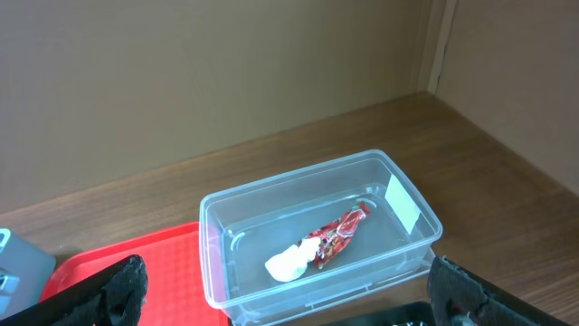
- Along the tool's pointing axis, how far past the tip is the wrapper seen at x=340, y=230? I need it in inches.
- Approx. 12.7in.
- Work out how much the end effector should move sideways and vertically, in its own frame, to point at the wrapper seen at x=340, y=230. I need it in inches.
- 3.4in right; 9.2in down.
